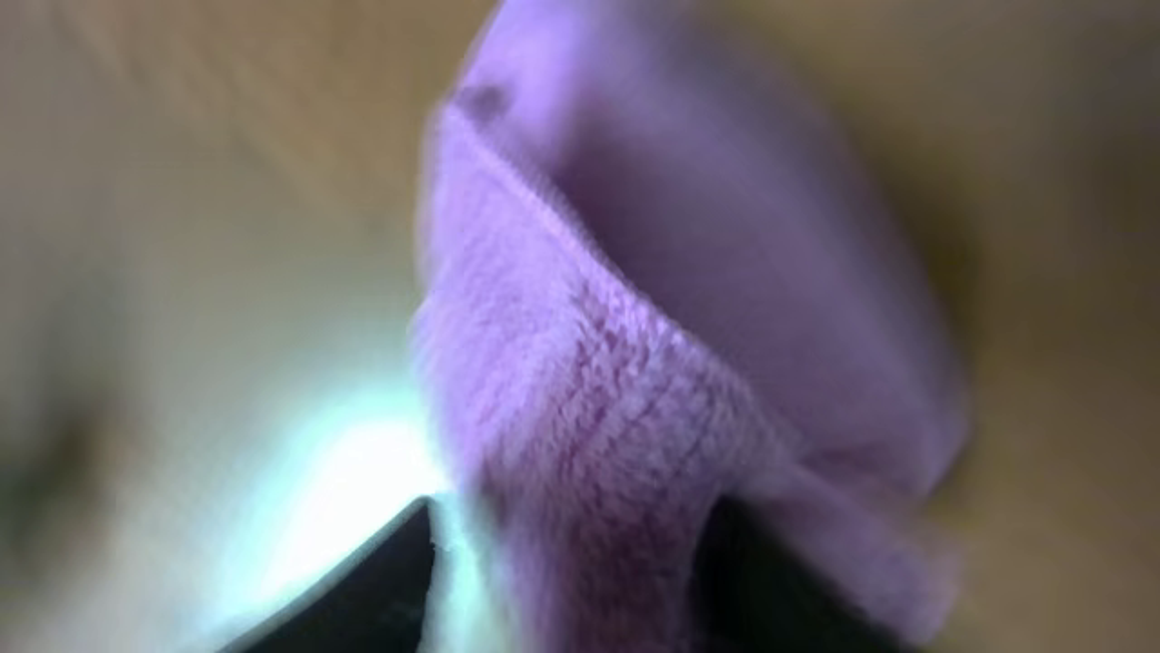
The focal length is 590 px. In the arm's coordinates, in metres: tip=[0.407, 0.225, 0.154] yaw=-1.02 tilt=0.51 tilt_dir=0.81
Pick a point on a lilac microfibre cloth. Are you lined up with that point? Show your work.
Lilac microfibre cloth: at (626, 146)
Going straight down, the gripper lands at: (629, 429)
Offset right in the picture ≈ 0.000 m
Offset up in the picture ≈ 0.115 m
Picture right, in the arm's axes = (cos(yaw), sin(yaw)) = (cos(-1.02), sin(-1.02)) = (0.523, -0.852)
Picture up, in the arm's axes = (-sin(yaw), cos(yaw)) = (0.852, 0.523)
Move = offset right · picture right + offset up · picture up = 0.000 · (0.523, -0.852) + 0.115 · (0.852, 0.523) = (0.098, 0.060) m
New position = tip + move = (0.407, 0.225) + (0.098, 0.060) = (0.505, 0.285) m
Distance to move = √(0.098² + 0.060²) = 0.115 m
Lined up (within 0.02 m)? 0.115 ≥ 0.02, so no
